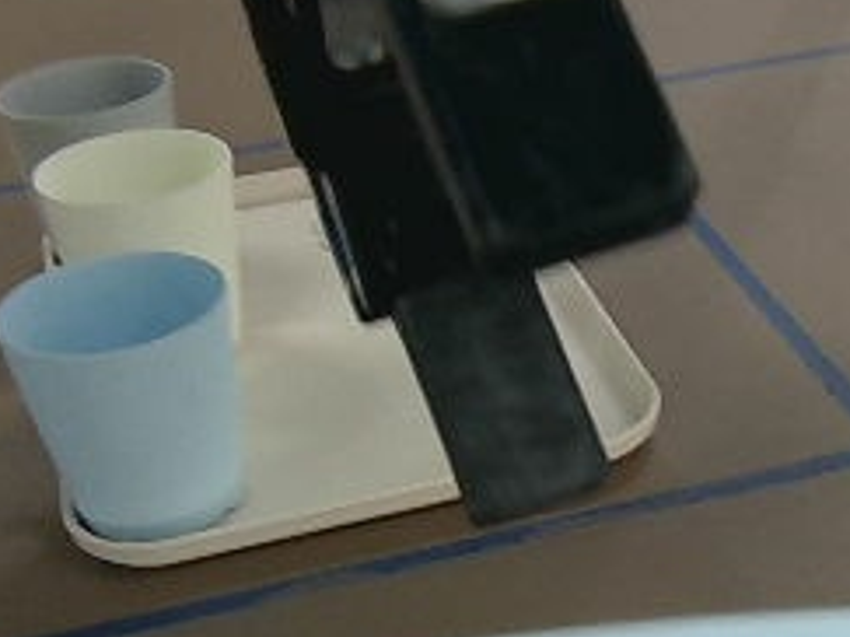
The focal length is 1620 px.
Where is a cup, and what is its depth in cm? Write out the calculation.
Position in the image: (113, 341)
Opposite edges: (101, 261), (146, 541)
Span in the image = √((146 - 101)² + (541 - 261)²) = 284 px
Actual span ≈ 10.0 cm
Depth = focal length · actual span / span in the image = 1620 · 10.0 / 284 = 57.0 cm
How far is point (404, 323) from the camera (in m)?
0.247
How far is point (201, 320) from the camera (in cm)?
53.2
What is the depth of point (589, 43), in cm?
19.7
